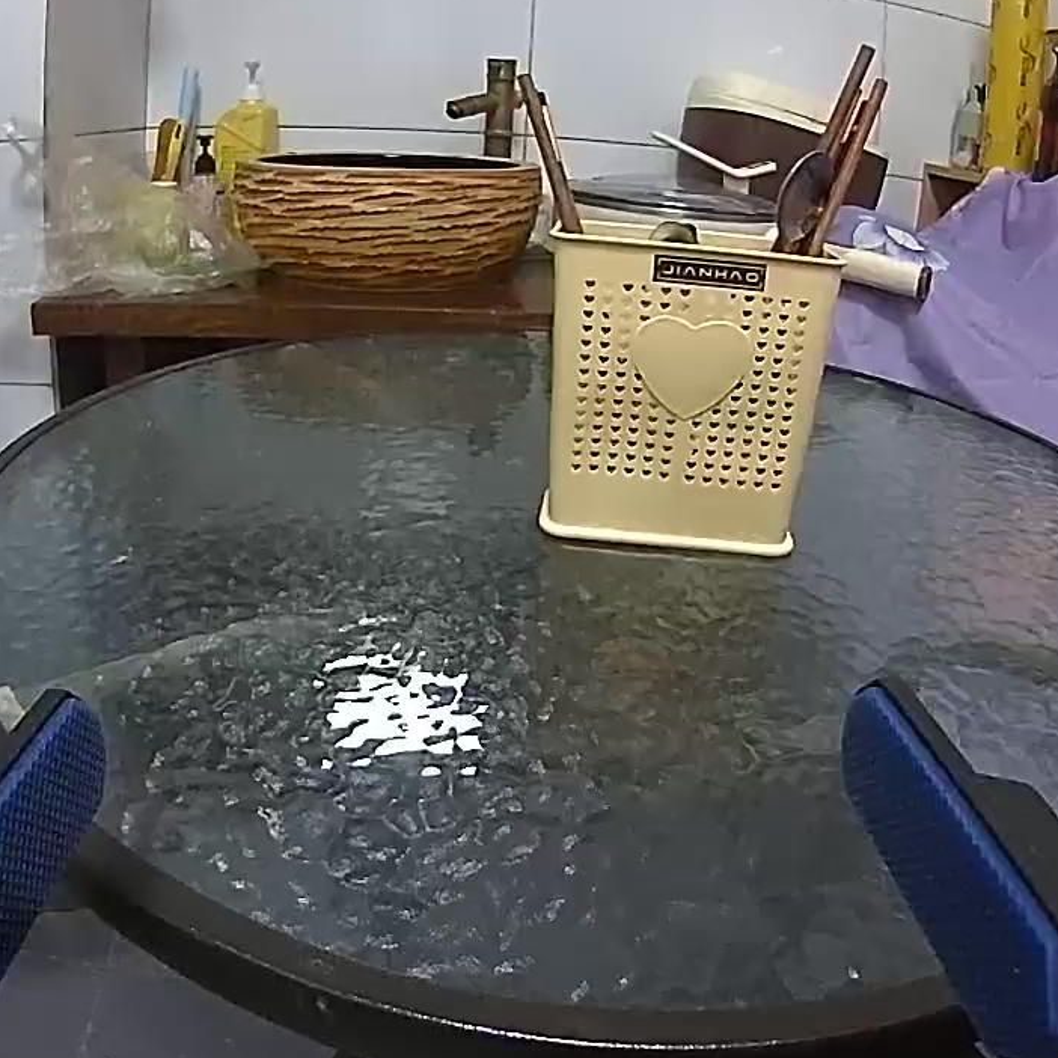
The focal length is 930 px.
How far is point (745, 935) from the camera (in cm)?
22.9
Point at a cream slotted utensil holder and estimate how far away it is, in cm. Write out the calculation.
Location: (691, 353)
Opposite edges: (551, 380), (816, 400)
Span in the image = sqrt((816 - 551)**2 + (400 - 380)**2) = 266 px
Actual span ~ 13.2 cm
Depth = focal length * actual span / span in the image = 930 * 13.2 / 266 = 46.2 cm
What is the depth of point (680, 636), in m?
0.39
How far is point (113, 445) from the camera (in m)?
0.57
